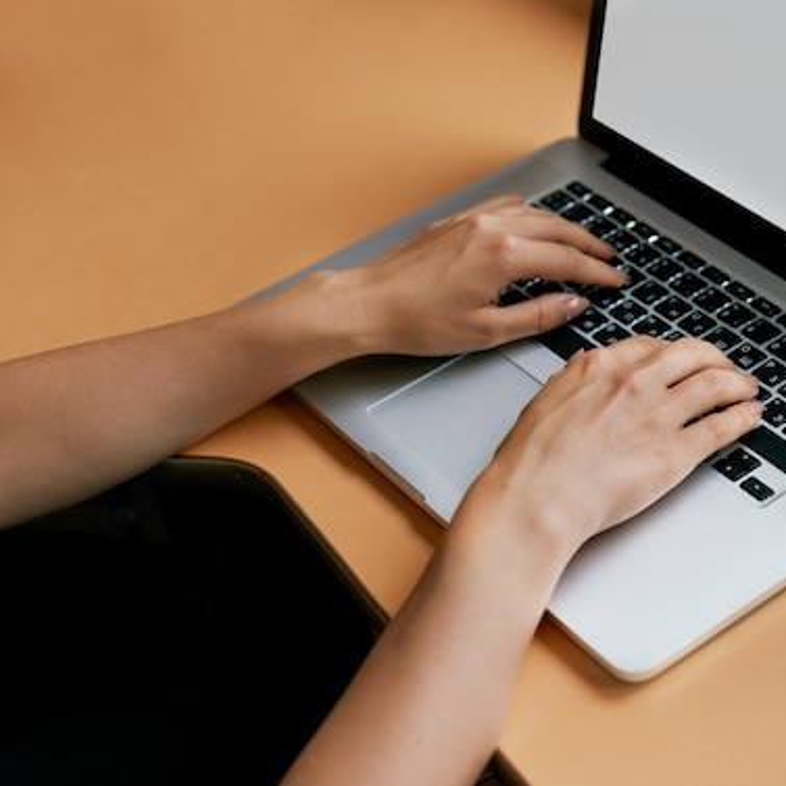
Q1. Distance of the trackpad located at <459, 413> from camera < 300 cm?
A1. Yes.

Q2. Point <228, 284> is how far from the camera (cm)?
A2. 148.5 cm.

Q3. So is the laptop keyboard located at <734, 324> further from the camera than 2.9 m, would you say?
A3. No.

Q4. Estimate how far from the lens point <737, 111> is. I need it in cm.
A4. 142.8 cm.

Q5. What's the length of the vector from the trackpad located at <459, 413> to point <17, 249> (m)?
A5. 0.328 m.

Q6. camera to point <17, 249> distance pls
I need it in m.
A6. 1.520 m.

